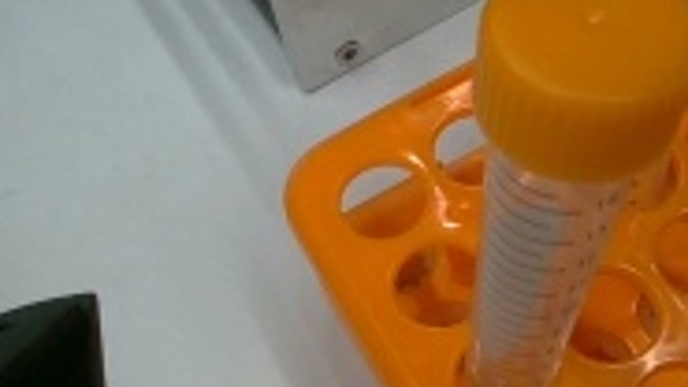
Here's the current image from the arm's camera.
How much farther from the camera is the point at [105, 87] than the point at [570, 202]?
=> 18.0 cm
How much farther from the camera is the point at [113, 355] than the orange-capped tube at [559, 206]?
=> 12.8 cm
How much farther from the camera is the point at [440, 128] than the point at [552, 362]?
=> 5.1 cm
Please report how much more distance separates the camera from the point at [46, 262] than from the point at [615, 16].
=> 15.8 cm
How far are the orange-capped tube at [559, 206] and the point at [46, 262] from each other?
=> 18.2 cm
